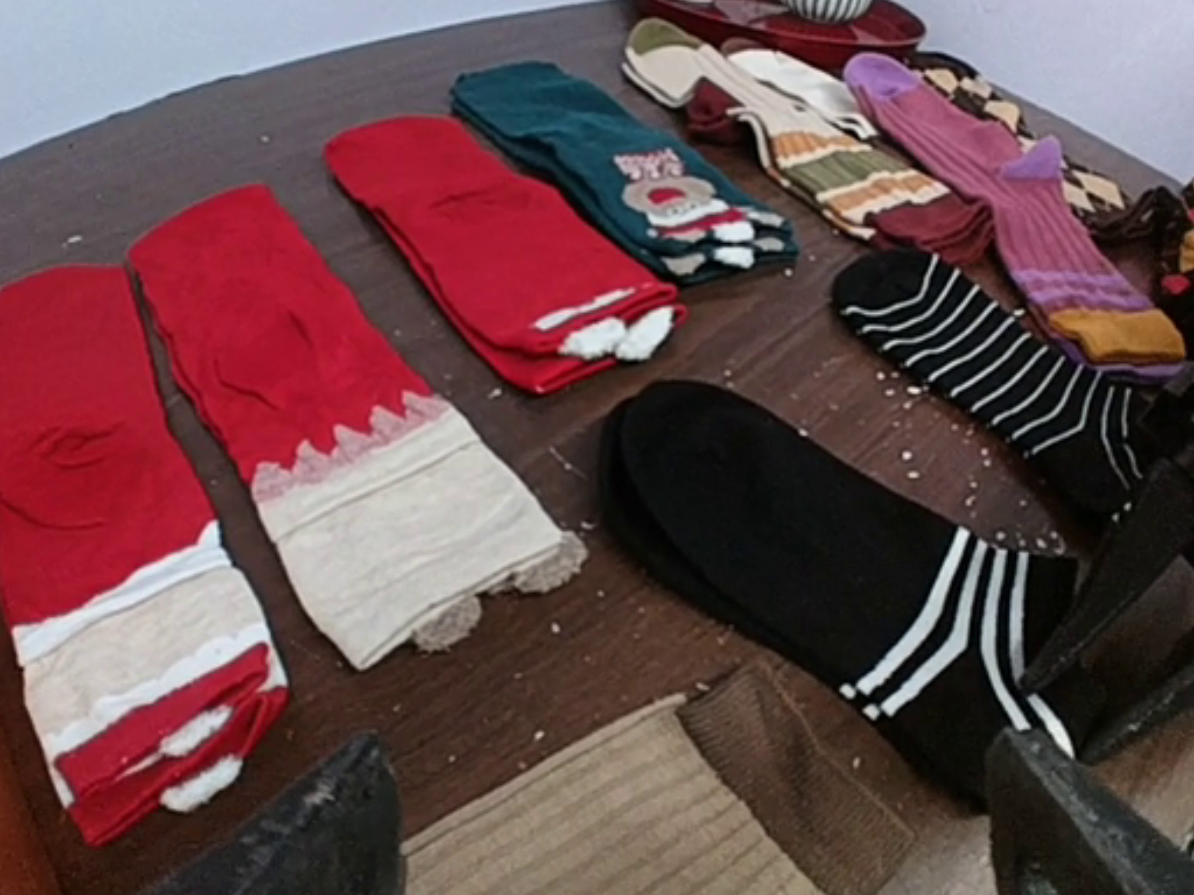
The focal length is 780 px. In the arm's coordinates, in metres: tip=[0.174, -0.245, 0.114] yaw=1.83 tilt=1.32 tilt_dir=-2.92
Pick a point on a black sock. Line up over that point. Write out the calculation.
Black sock: at (917, 618)
Going straight down, the gripper lands: below the image
Offset right in the image ≈ 0.084 m
Offset up in the image ≈ 0.093 m
Image right, in the arm's axes = (cos(yaw), sin(yaw)) = (cos(1.83), sin(1.83)) = (-0.256, 0.967)
Image up, in the arm's axes = (-sin(yaw), cos(yaw)) = (-0.967, -0.256)
Move = offset right · image right + offset up · image up = 0.084 · (-0.256, 0.967) + 0.093 · (-0.967, -0.256) = (-0.111, 0.057) m
Target = tip + move = (0.174, -0.245) + (-0.111, 0.057) = (0.063, -0.188) m
Length of the move = √((-0.111)² + 0.057²) = 0.125 m
Lined up already (within 0.02 m)? 0.125 ≥ 0.02, so no
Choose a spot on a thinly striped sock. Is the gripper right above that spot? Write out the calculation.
Thinly striped sock: at (917, 311)
Going straight down, the gripper lands: below the image
Offset right in the image ≈ 0.116 m
Offset up in the image ≈ 0.258 m
Image right, in the arm's axes = (cos(yaw), sin(yaw)) = (cos(1.83), sin(1.83)) = (-0.256, 0.967)
Image up, in the arm's axes = (-sin(yaw), cos(yaw)) = (-0.967, -0.256)
Move = offset right · image right + offset up · image up = 0.116 · (-0.256, 0.967) + 0.258 · (-0.967, -0.256) = (-0.279, 0.046) m
Target = tip + move = (0.174, -0.245) + (-0.279, 0.046) = (-0.105, -0.199) m
Length of the move = √((-0.279)² + 0.046²) = 0.283 m
Lined up (within 0.02 m)? 0.283 ≥ 0.02, so no
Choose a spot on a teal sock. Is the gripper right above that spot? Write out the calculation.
Teal sock: at (628, 175)
Going straight down, the gripper lands: below the image
Offset right in the image ≈ -0.025 m
Offset up in the image ≈ 0.334 m
Image right, in the arm's axes = (cos(yaw), sin(yaw)) = (cos(1.83), sin(1.83)) = (-0.256, 0.967)
Image up, in the arm's axes = (-sin(yaw), cos(yaw)) = (-0.967, -0.256)
Move = offset right · image right + offset up · image up = -0.025 · (-0.256, 0.967) + 0.334 · (-0.967, -0.256) = (-0.317, -0.110) m
Target = tip + move = (0.174, -0.245) + (-0.317, -0.110) = (-0.143, -0.355) m
Length of the move = √((-0.317)² + (-0.110)²) = 0.336 m
Lined up (within 0.02 m)? 0.336 ≥ 0.02, so no
